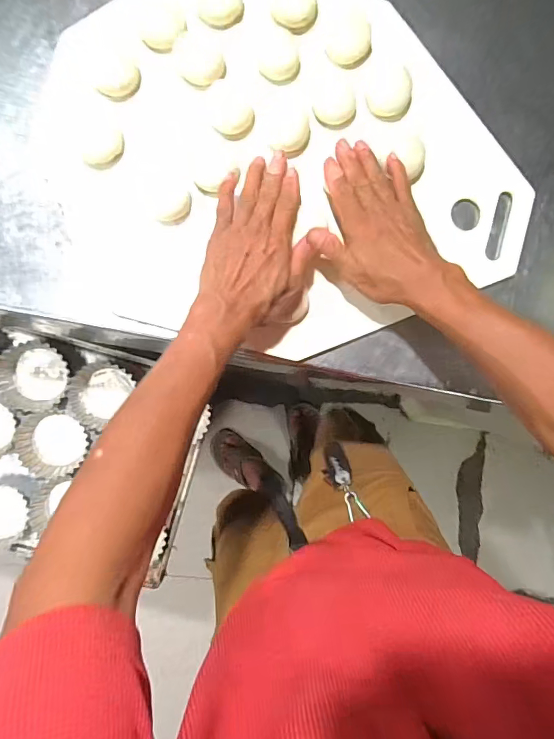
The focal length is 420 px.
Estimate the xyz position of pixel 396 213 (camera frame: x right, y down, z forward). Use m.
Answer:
(0.116, -0.151, 0.403)

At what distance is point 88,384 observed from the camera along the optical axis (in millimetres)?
625

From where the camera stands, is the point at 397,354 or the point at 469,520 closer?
the point at 397,354

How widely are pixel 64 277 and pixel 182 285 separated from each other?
124mm

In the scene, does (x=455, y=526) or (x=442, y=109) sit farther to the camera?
(x=455, y=526)

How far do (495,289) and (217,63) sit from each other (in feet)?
1.259

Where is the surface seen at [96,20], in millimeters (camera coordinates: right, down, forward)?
(-185, -357, 428)

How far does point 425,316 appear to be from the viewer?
381mm

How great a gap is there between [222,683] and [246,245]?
34.1 cm

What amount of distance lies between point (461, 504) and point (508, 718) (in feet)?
4.071

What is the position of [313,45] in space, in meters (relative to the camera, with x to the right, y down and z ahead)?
(0.039, -0.341, 0.440)

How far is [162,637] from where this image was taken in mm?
822

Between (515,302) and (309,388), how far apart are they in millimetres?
826

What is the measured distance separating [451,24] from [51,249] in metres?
0.509

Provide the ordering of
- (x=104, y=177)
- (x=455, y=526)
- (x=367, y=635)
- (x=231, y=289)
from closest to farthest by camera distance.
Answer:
(x=367, y=635) → (x=231, y=289) → (x=104, y=177) → (x=455, y=526)

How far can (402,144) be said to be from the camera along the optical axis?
17.47 inches

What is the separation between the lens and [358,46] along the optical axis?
44.2 centimetres

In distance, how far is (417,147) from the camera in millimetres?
442

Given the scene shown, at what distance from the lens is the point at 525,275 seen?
1.528 feet

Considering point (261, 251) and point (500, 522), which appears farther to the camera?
point (500, 522)

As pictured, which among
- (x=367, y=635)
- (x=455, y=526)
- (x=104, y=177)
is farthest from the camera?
(x=455, y=526)

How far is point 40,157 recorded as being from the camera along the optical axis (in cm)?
43.2

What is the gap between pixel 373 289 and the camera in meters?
0.399
